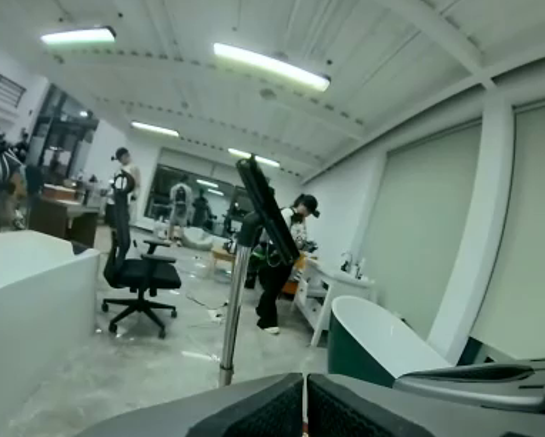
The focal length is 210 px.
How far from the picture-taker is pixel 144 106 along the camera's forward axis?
450.2 cm

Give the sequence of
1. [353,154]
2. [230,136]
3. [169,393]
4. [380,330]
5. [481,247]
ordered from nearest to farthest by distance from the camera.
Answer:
1. [169,393]
2. [481,247]
3. [380,330]
4. [353,154]
5. [230,136]

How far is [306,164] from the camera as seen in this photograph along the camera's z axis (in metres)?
5.083

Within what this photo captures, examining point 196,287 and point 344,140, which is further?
point 344,140

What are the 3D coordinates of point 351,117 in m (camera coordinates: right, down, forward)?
(1.118, -1.534, 3.039)

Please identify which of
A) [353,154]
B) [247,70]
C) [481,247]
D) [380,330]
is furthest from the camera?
[353,154]

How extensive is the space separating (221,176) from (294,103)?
2.952 metres

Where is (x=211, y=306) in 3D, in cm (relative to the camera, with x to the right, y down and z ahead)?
(-70.7, 96.1, 227.9)

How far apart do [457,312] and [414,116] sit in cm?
237.3

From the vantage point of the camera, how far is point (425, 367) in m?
0.909

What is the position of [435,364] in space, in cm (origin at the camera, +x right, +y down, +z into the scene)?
(99.3, 86.0, 88.5)

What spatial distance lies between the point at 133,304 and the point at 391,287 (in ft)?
7.951

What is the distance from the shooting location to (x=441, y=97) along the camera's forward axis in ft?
5.664

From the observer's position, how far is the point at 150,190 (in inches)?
210.19

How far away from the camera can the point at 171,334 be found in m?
1.506

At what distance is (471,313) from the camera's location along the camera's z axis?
982 mm

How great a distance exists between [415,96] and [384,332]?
2.514 metres

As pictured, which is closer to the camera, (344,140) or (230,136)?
(344,140)

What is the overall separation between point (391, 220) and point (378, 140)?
4.538ft

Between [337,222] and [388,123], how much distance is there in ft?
5.502

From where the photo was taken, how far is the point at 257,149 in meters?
5.039

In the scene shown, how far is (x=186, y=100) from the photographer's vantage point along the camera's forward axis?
3.999 meters

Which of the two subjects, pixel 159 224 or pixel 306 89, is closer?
pixel 306 89
